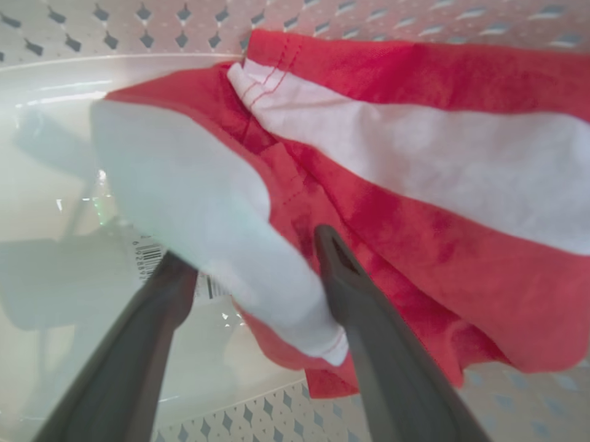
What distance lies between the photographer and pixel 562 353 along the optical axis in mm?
104

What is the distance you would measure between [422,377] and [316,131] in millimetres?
88

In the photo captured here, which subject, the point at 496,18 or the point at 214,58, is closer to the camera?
the point at 496,18

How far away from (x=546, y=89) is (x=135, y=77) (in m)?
0.147

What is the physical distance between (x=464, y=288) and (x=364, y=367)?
55mm

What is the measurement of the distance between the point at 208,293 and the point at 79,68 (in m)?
0.122

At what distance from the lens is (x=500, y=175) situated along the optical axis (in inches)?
3.58

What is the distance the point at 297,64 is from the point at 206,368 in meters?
0.174

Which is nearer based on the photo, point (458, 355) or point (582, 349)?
point (582, 349)

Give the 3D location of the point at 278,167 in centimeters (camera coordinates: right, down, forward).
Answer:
(-0.6, -2.1, 11.5)

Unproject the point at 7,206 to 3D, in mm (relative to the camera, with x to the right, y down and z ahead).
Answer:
(-131, -6, 123)

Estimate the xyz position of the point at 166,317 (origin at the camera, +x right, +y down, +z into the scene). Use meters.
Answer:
(-0.031, 0.023, 0.070)

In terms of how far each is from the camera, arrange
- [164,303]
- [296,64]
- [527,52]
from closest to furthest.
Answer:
1. [164,303]
2. [527,52]
3. [296,64]

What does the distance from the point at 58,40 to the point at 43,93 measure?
0.030 m

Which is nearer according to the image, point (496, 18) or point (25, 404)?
point (496, 18)

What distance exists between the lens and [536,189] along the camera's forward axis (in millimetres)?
87

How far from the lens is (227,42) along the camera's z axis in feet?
0.383

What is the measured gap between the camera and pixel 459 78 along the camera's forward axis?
0.100 metres

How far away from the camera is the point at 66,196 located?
0.429 feet

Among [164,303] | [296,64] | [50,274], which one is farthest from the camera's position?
[50,274]

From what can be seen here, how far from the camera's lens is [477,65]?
9.8 cm

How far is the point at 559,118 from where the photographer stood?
84 millimetres

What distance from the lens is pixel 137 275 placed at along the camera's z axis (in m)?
0.152
